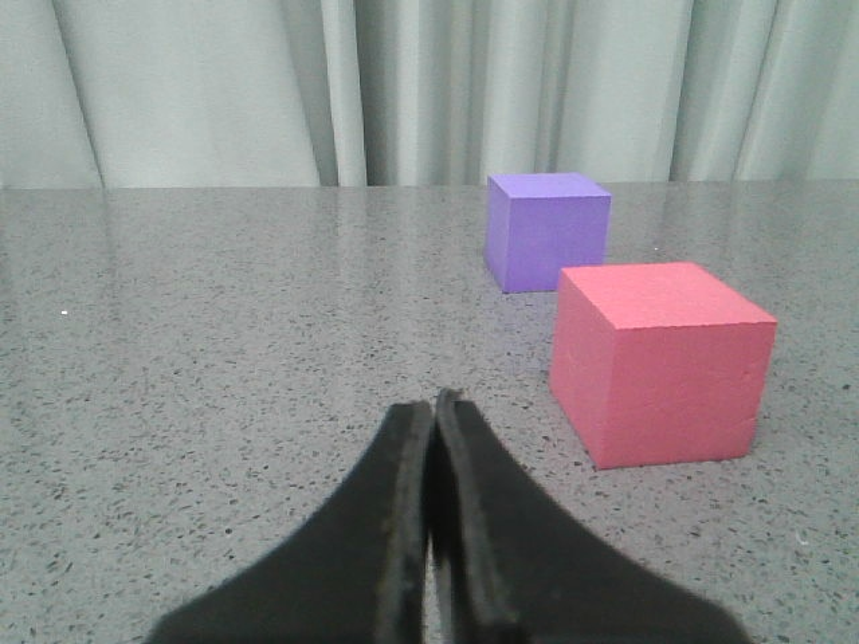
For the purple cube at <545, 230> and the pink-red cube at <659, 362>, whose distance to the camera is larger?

The purple cube.

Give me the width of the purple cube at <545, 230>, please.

Roughly 7.8 centimeters.

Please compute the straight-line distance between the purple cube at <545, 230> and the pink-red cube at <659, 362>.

Roughly 16.6 centimeters.

